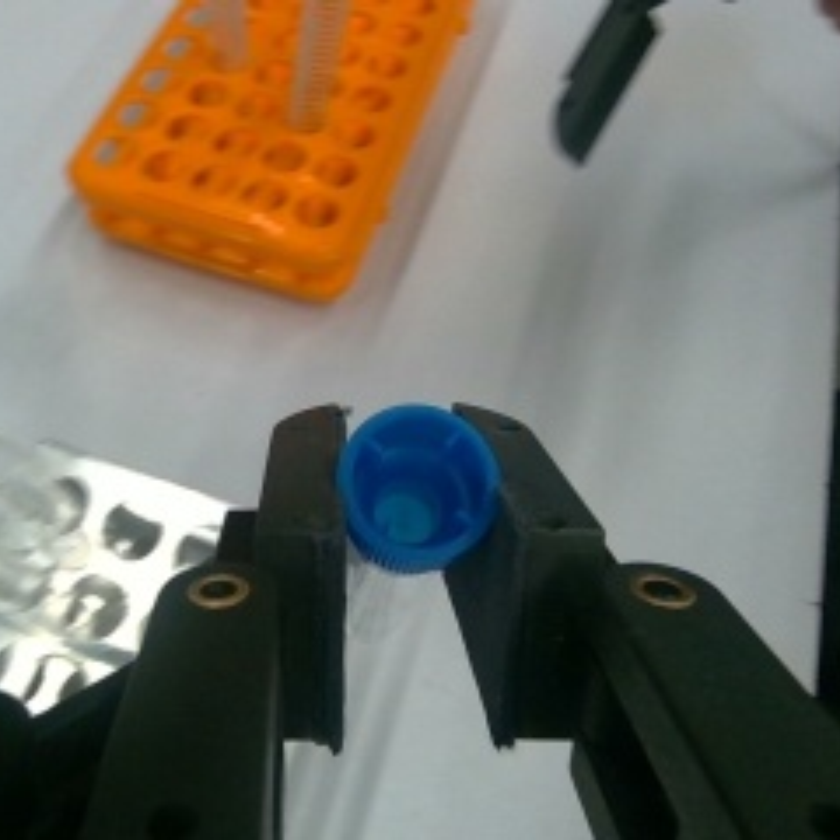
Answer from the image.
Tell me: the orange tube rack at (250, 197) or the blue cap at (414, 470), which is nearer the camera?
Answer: The blue cap is closest.
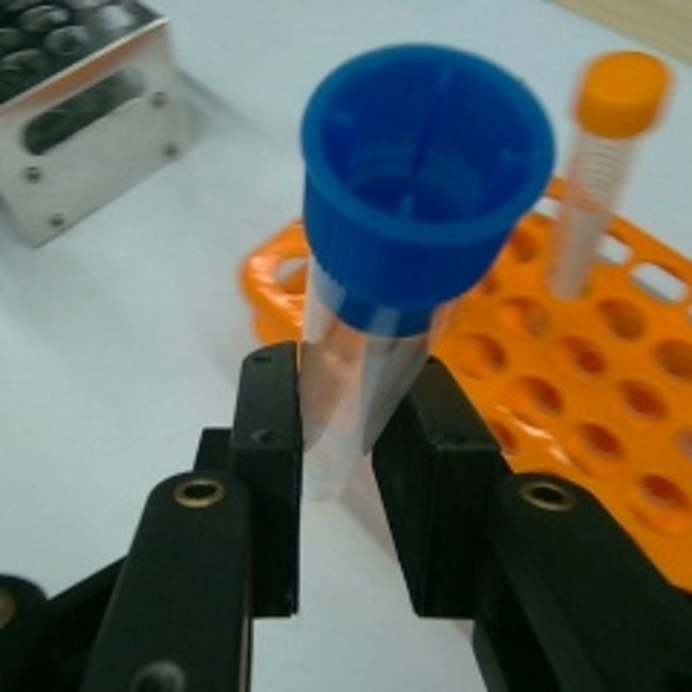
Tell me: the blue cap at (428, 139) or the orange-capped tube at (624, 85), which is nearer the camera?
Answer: The blue cap is closest.
